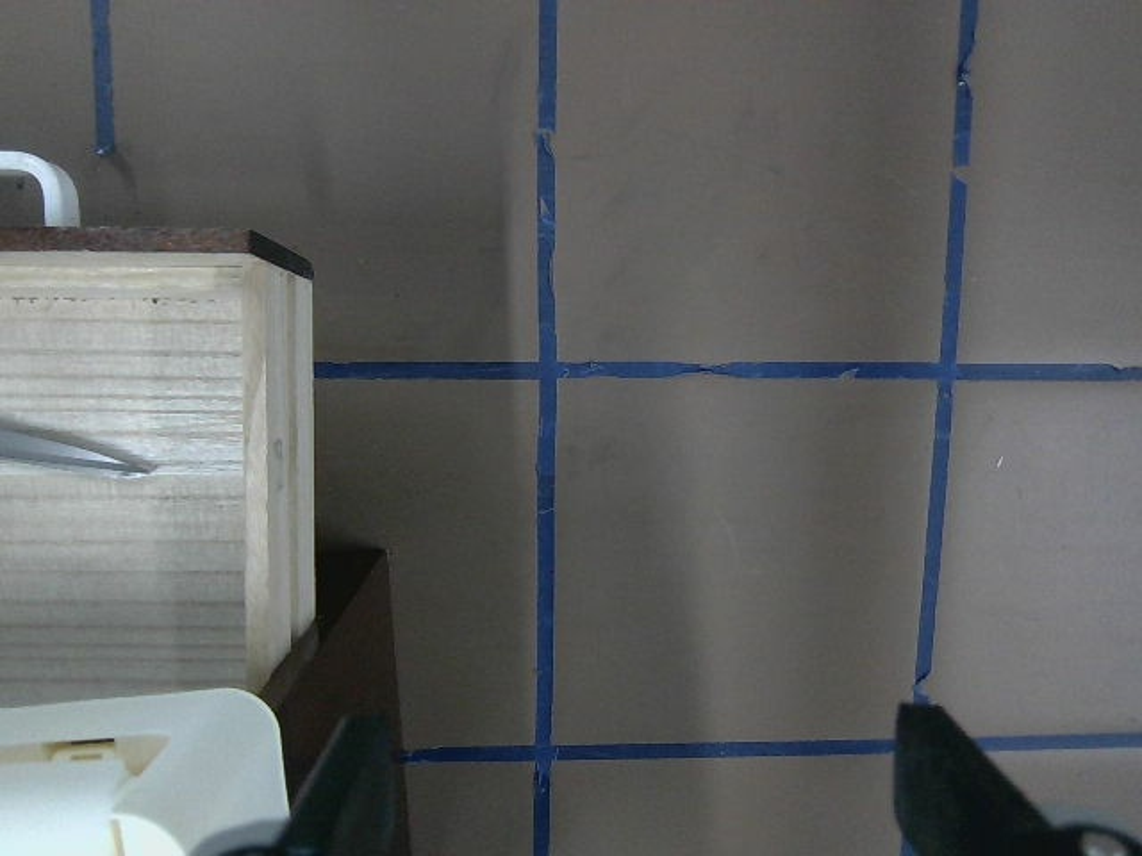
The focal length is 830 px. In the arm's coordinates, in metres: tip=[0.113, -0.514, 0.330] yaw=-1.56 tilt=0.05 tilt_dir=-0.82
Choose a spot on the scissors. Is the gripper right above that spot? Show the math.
Scissors: pixel (22, 446)
Going straight down, the gripper lands at: (576, 481)
Gap right in the picture ≈ -0.246 m
Gap up in the picture ≈ 0.040 m
Picture right, in the arm's axes = (cos(yaw), sin(yaw)) = (cos(-1.56), sin(-1.56)) = (0.011, -1.000)
Picture up, in the arm's axes = (-sin(yaw), cos(yaw)) = (1.000, 0.011)
Move = gap right × picture right + gap up × picture up = -0.246 × (0.011, -1.000) + 0.040 × (1.000, 0.011) = (0.037, 0.246) m
New position = tip + move = (0.113, -0.514) + (0.037, 0.246) = (0.150, -0.268) m
Distance to move = √(0.037² + 0.246²) = 0.249 m
Lined up (within 0.02 m)? 0.249 ≥ 0.02, so no
